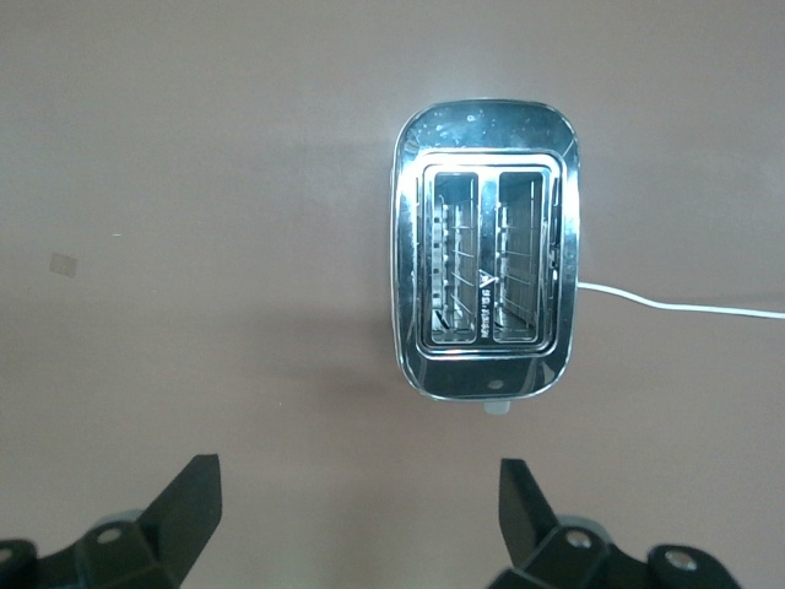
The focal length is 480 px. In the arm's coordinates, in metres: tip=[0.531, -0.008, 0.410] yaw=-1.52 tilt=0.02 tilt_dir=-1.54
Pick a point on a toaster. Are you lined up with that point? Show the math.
Toaster: pixel (485, 263)
Going straight down, the gripper lands at: (376, 306)
Error right in the image ≈ 0.091 m
Error up in the image ≈ 0.059 m
Image right, in the arm's axes = (cos(yaw), sin(yaw)) = (cos(-1.52), sin(-1.52)) = (0.051, -0.999)
Image up, in the arm's axes = (-sin(yaw), cos(yaw)) = (0.999, 0.051)
Move = error right · image right + error up · image up = 0.091 · (0.051, -0.999) + 0.059 · (0.999, 0.051) = (0.064, -0.088) m
New position = tip + move = (0.531, -0.008) + (0.064, -0.088) = (0.595, -0.096) m
Distance to move = √(0.064² + (-0.088)²) = 0.109 m
Lined up (within 0.02 m)? 0.109 ≥ 0.02, so no
